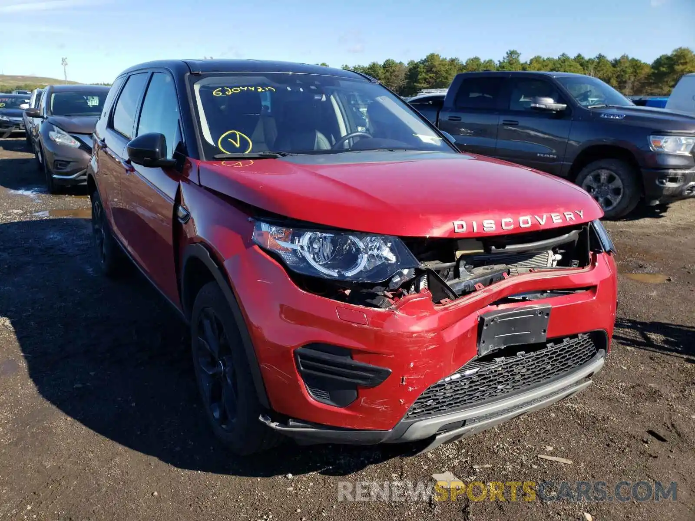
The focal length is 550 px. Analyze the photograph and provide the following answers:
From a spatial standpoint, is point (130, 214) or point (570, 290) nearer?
point (570, 290)

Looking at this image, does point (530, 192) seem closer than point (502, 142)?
Yes

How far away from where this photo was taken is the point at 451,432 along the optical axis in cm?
215

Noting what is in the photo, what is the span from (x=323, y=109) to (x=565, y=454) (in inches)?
93.1

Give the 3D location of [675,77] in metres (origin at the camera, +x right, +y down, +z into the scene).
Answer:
(19.88, -11.06, 33.38)

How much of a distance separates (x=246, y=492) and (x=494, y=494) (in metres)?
1.08

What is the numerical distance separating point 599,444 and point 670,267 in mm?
3636

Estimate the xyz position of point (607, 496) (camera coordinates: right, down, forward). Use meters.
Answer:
(1.14, 1.03, 2.41)

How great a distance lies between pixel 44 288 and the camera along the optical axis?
477 cm

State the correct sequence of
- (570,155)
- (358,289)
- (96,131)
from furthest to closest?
(570,155), (96,131), (358,289)

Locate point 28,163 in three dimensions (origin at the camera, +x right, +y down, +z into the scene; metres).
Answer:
(-7.71, -2.35, 13.32)

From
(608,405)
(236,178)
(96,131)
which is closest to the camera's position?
(236,178)

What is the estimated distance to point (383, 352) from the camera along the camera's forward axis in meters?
1.96

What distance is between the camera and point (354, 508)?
2324mm

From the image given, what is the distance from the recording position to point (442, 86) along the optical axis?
133 feet

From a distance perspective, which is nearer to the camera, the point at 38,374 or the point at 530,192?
the point at 530,192

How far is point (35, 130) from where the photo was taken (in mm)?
11258

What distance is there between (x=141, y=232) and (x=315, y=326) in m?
2.06

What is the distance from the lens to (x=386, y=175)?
99.1 inches

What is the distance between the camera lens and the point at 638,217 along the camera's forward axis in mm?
7898

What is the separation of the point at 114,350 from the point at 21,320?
101cm

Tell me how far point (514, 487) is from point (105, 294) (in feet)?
11.9

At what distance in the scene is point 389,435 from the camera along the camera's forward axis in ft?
6.82
